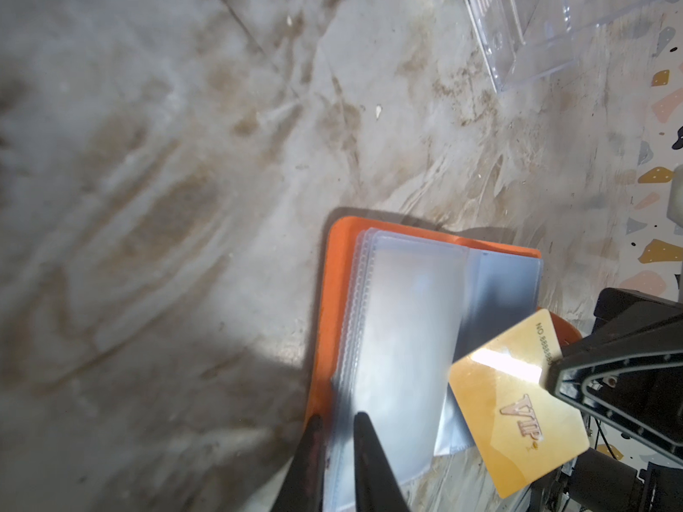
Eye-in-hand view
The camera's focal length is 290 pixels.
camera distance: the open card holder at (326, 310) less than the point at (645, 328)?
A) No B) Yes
B
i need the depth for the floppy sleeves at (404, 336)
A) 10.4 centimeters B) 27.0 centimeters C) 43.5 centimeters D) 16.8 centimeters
A
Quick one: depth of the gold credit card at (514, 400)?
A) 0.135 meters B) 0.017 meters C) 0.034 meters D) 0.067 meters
A
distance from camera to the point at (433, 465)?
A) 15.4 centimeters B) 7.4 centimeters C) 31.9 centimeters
A
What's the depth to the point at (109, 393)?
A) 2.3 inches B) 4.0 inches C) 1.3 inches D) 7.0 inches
A
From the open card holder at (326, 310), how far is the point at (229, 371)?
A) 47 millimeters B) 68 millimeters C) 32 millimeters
C
